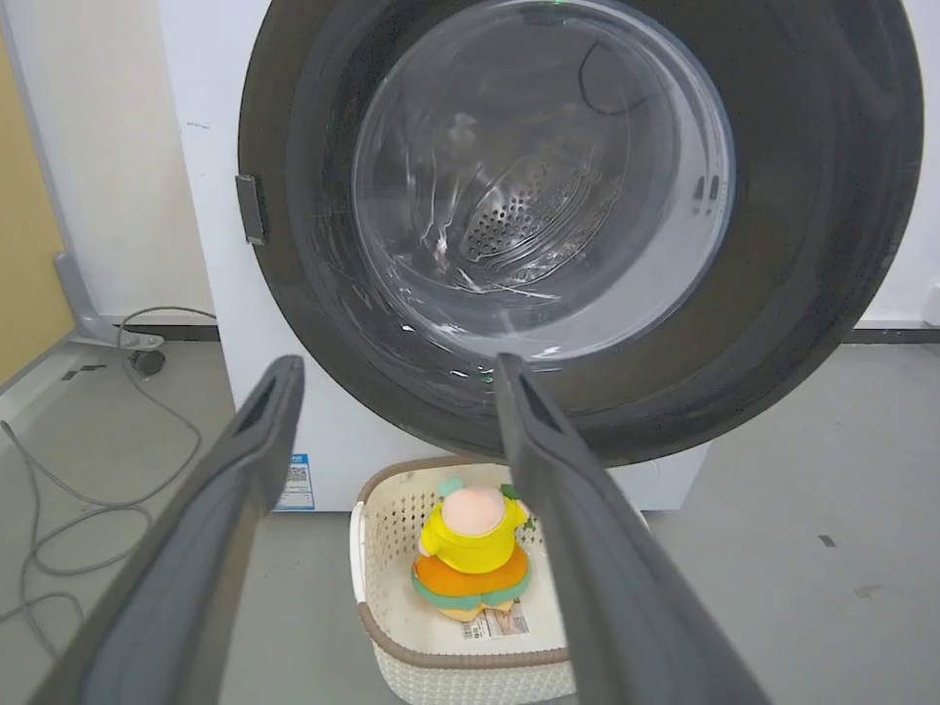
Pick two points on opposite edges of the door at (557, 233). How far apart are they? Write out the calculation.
Real span ≈ 49.5 cm
Endpoints: (246, 233), (904, 233)
Apparent span = 904 − 246 = 658 px
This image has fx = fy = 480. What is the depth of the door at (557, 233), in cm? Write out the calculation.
Depth = focal length × real span / apparent span = 480 × 49.5 / 658 = 36.1 cm
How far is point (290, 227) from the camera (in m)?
0.448
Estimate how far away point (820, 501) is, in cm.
74.0
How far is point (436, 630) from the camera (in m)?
0.572
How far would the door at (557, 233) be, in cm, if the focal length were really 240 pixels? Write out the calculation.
Depth = focal length × real span / apparent span = 240 × 49.5 / 658 = 18.1 cm
